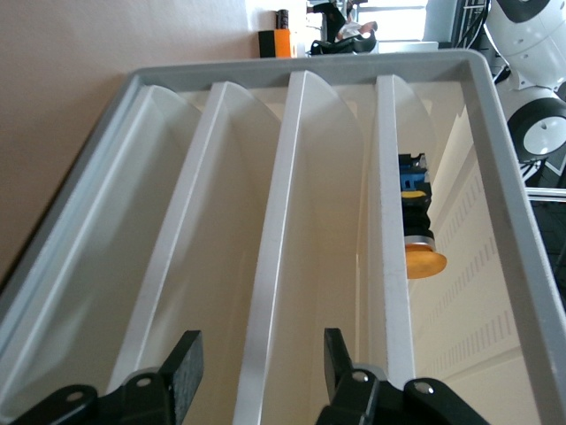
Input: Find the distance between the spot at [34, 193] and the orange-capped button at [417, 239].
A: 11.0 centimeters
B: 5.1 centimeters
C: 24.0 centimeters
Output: C
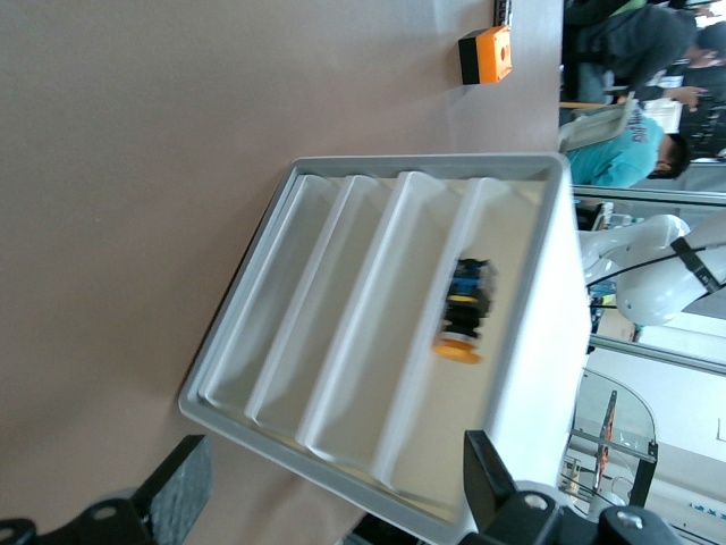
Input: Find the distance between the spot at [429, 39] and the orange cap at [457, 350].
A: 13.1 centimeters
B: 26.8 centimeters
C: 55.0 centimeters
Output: C
